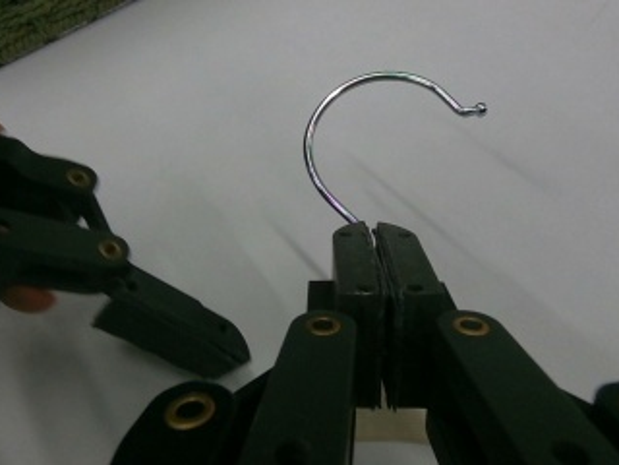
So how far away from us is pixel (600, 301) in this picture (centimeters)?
13.0
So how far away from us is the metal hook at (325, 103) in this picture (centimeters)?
18.8
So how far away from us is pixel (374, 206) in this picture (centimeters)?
15.9
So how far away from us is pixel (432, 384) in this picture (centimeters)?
7.6
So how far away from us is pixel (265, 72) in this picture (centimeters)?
20.3
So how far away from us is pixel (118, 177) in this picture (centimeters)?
18.2
